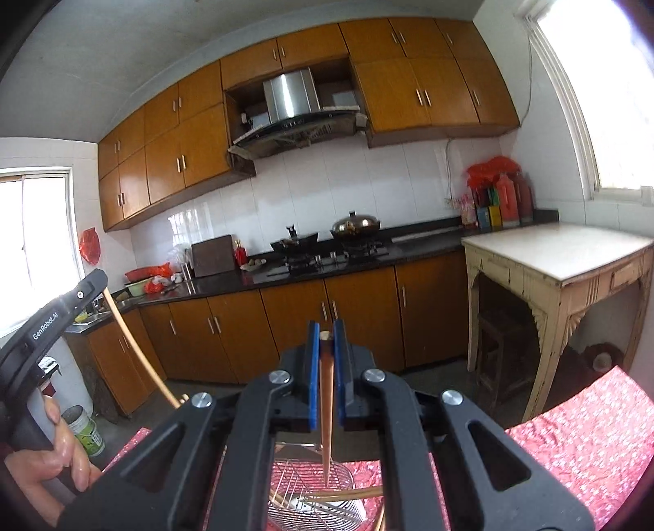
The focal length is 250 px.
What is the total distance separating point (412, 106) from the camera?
1.231 metres

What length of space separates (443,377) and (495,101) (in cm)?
183.0

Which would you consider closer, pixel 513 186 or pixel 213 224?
pixel 513 186

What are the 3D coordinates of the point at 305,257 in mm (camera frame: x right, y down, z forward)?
(-132, -57, 1569)

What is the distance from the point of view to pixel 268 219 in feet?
6.109

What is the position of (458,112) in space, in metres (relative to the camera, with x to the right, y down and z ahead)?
(0.832, -0.968, 1.198)

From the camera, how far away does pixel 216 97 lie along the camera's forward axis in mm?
1341

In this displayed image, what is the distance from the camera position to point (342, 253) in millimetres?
1541

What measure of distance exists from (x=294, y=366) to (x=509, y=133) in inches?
84.01

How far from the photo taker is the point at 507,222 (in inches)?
52.18

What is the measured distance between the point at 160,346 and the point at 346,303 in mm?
1512

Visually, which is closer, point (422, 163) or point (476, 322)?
point (476, 322)

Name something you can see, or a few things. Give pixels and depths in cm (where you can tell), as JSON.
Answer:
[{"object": "wire basket", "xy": [315, 494]}, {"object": "red cloth", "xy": [581, 449]}, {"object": "pale side table", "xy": [564, 262]}, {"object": "wok", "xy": [356, 225], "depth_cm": 143.7}, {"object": "chopstick", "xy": [326, 409]}]

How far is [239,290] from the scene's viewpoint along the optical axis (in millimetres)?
1391

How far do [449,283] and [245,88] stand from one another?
1.829 m

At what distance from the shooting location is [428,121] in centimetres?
124.1

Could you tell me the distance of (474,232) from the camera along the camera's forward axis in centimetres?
139.3

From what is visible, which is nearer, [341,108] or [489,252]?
[489,252]
